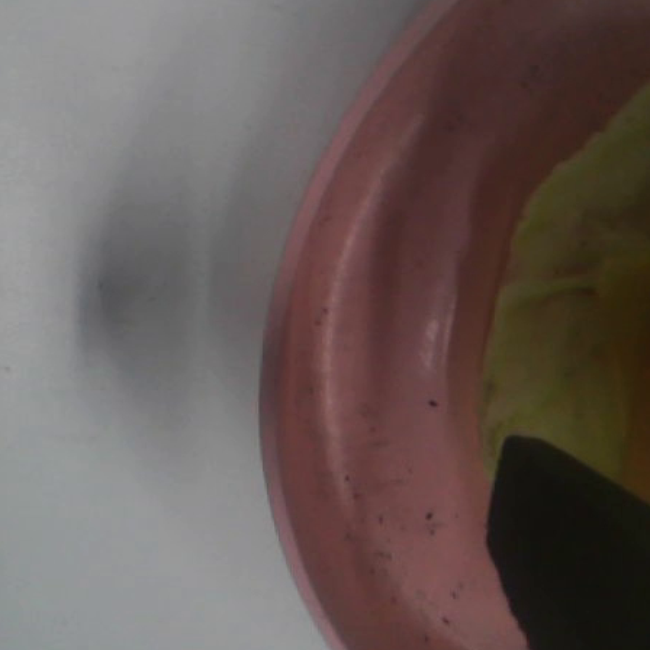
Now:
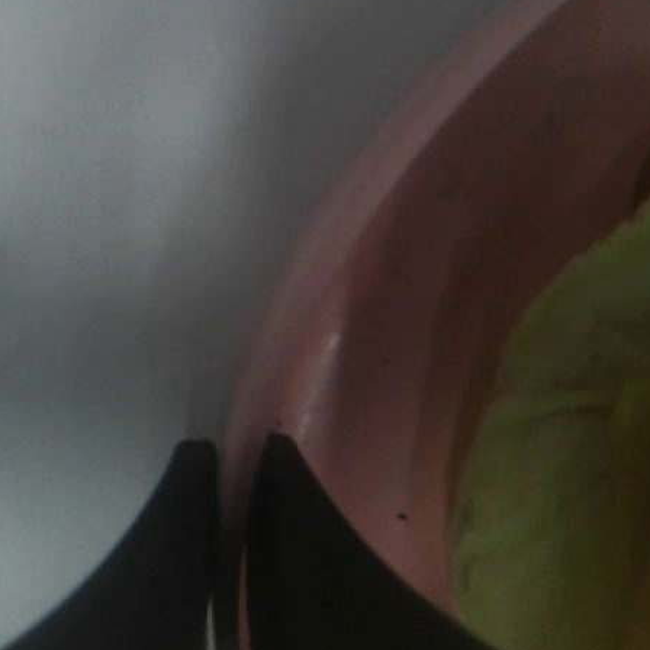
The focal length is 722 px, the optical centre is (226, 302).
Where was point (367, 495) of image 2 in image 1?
[435, 406]
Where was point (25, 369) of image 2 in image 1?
[174, 305]
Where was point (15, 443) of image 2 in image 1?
[165, 362]
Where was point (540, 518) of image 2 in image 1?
[575, 419]
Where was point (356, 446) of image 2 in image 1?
[424, 364]
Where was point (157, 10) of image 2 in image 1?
[272, 42]
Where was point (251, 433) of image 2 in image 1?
moved
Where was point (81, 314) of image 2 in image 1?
[215, 264]
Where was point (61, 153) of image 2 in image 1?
[203, 145]
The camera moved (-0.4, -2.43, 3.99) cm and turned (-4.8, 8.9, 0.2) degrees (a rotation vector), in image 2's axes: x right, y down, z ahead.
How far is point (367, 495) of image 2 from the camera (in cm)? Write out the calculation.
In image 1: (435, 406)
Lens distortion: small
Without the rotation = (435, 406) rotated by (4.8, -8.9, -0.2) degrees = (317, 342)
Parallax in y = 342 - 495 = -153 px
Pixels from centre = 342 - 302 = 40 px
Depth = (focal length * move down - pixels from centre * move ahead) / parallax = (722 * (-2.43) - 40 * 3.99) / (-153) = (-1754.46 - 159.6) / (-153) = -1914.06 / (-153) = 12.5 cm
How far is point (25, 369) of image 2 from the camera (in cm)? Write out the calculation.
In image 1: (174, 305)
Lens distortion: small
Without the rotation = (174, 305) rotated by (4.8, -8.9, -0.2) degrees = (59, 244)
Parallax in y = 244 - 369 = -125 px
Pixels from centre = 244 - 302 = -58 px
Depth = (focal length * move down - pixels from centre * move ahead) / parallax = (722 * (-2.43) - (-58) * 3.99) / (-125) = (-1754.46 - (-231.42)) / (-125) = -1523.04 / (-125) = 12.2 cm
